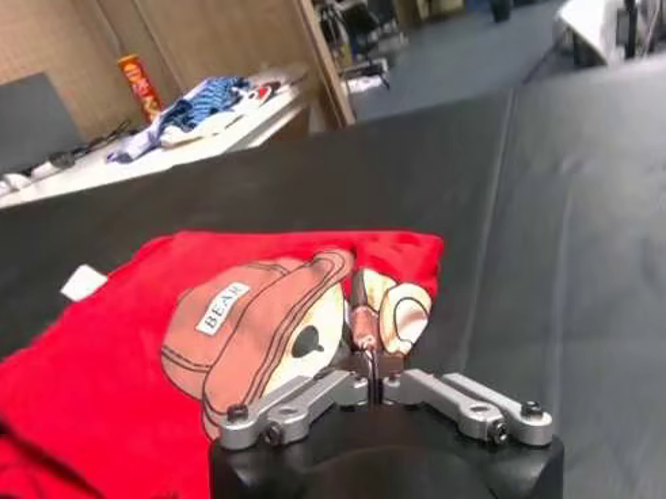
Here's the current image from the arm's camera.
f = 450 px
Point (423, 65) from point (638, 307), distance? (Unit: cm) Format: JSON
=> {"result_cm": 482.6}
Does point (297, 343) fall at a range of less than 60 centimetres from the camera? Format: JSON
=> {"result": true}
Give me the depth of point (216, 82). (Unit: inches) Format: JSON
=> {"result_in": 41.5}
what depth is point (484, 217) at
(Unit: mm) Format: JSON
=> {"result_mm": 319}
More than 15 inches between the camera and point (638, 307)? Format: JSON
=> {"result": false}
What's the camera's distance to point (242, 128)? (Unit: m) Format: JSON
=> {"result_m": 0.961}
